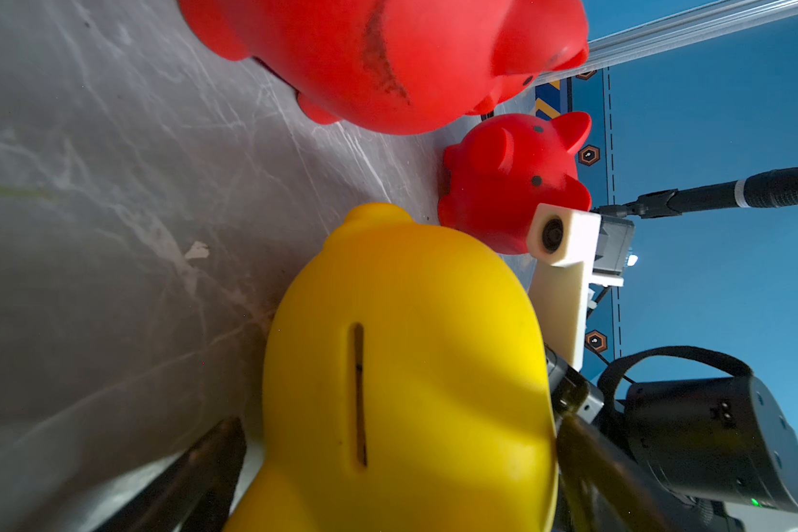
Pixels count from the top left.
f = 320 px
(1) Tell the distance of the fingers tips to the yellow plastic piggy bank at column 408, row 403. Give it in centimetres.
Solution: roughly 2.3 cm
